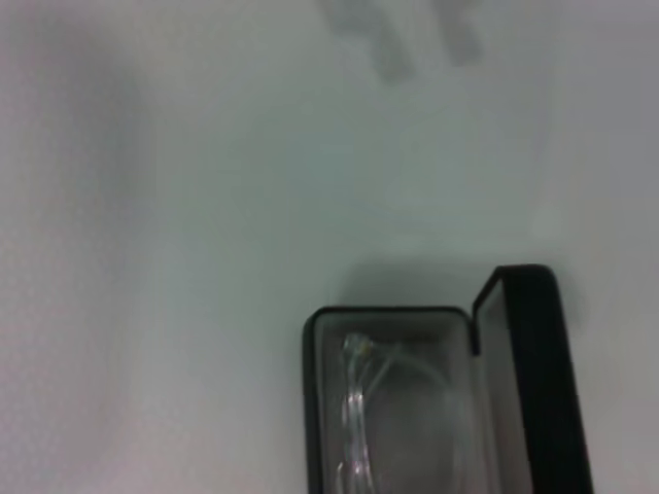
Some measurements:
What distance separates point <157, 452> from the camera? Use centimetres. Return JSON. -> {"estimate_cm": 23.0}
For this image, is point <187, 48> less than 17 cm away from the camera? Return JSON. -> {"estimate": false}
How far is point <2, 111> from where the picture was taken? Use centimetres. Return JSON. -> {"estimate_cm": 23.4}
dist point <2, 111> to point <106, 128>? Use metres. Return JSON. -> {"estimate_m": 0.036}
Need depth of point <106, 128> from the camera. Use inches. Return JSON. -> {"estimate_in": 9.6}
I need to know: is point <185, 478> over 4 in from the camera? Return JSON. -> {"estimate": true}
